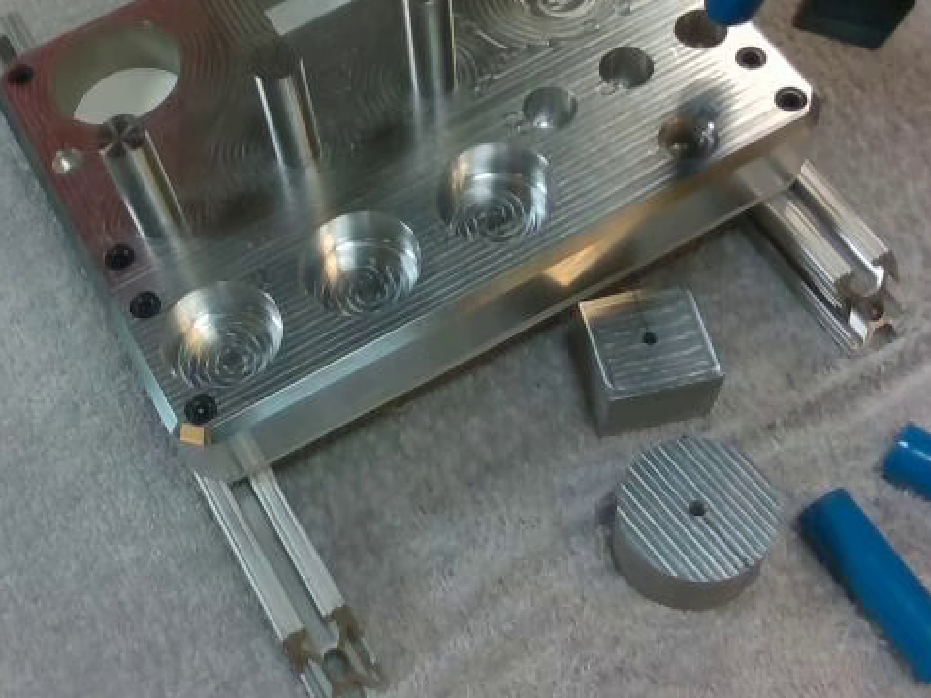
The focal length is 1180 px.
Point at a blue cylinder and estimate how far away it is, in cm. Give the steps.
Pixel: (836, 528)
Endpoints: (860, 605), (908, 566)
Size in pixels = sqrt((908 - 860)^2 + (605 - 566)^2) = 62 px
Real size: about 1.9 cm
Distance = focal length * real size / size in pixels = 1180 * 1.9 / 62 = 36.2 cm
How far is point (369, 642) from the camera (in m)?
0.395
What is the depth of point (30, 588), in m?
0.417
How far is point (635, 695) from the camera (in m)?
0.377
